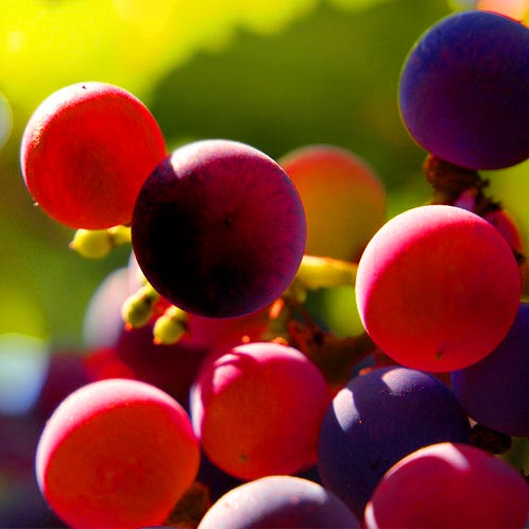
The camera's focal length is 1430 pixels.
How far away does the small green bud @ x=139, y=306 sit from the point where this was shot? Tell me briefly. The depth is 140 mm.
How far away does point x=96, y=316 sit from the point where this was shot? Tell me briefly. The depth is 164 mm.
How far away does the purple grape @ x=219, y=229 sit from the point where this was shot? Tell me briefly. The depth is 119 mm.
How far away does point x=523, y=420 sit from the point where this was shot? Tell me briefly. The depth is 126 mm.
